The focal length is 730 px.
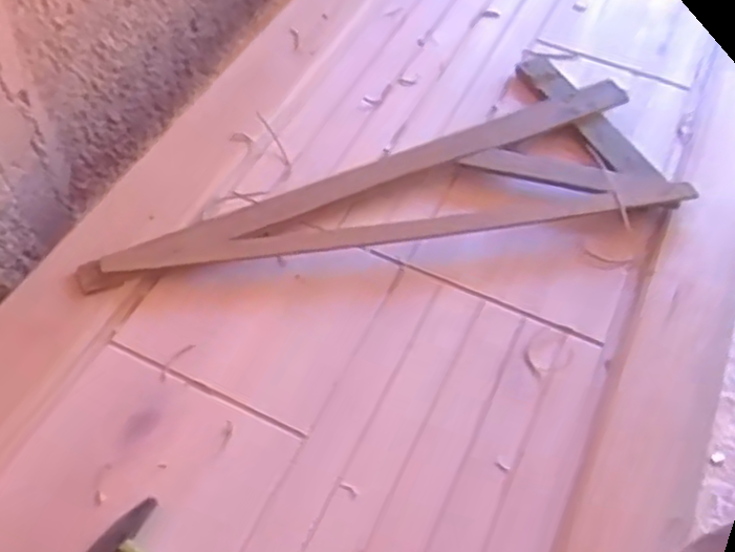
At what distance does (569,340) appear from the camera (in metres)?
0.862

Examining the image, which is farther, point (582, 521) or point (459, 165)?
point (459, 165)

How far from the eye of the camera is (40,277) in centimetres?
82.4

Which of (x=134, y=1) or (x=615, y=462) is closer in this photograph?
(x=615, y=462)

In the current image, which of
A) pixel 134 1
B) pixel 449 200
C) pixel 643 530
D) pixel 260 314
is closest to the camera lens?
pixel 643 530

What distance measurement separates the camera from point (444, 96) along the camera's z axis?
1215 mm

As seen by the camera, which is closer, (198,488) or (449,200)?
(198,488)

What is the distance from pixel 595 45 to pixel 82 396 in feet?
3.091

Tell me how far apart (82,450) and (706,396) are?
682 mm

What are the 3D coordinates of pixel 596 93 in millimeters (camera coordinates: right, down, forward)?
(342, -272, 1096)

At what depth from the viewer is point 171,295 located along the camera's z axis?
855 millimetres

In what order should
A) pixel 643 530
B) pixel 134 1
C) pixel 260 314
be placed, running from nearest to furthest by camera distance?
pixel 643 530
pixel 260 314
pixel 134 1

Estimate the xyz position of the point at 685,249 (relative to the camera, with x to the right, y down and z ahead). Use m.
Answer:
(0.410, -0.034, 0.943)

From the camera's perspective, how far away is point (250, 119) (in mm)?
1002

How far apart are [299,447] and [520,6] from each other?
0.941 meters

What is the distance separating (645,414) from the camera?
804 mm

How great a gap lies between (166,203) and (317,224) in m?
0.217

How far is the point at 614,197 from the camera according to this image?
3.105 ft

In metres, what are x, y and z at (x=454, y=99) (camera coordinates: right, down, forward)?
(0.149, -0.303, 1.254)

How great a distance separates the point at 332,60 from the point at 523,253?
524 mm

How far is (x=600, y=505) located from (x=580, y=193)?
408 mm

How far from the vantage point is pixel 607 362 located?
33.32 inches

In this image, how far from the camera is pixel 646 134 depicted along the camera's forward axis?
3.512ft
